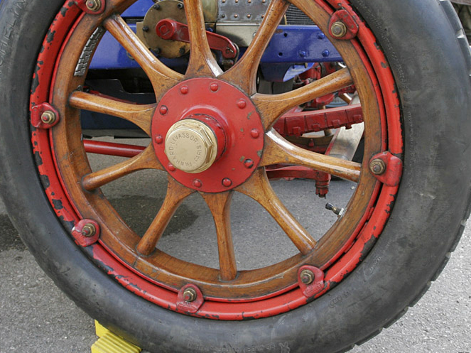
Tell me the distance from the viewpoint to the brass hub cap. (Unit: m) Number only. 1.38
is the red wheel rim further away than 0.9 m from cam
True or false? true
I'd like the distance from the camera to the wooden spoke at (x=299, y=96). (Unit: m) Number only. 1.42
